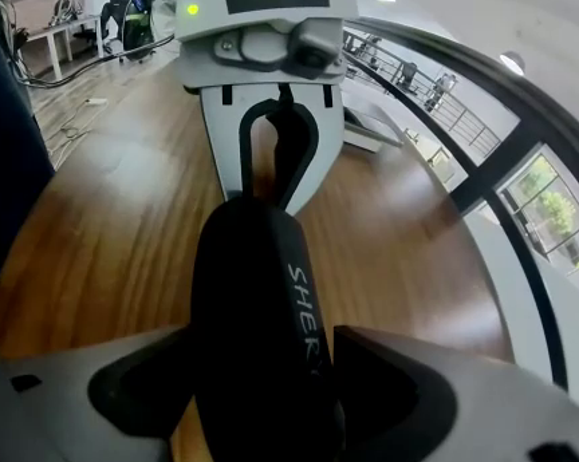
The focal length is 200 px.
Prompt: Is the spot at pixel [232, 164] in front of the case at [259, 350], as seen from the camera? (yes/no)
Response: no

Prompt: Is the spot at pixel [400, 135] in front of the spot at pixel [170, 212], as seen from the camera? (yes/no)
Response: no

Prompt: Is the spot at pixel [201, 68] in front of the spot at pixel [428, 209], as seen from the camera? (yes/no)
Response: yes

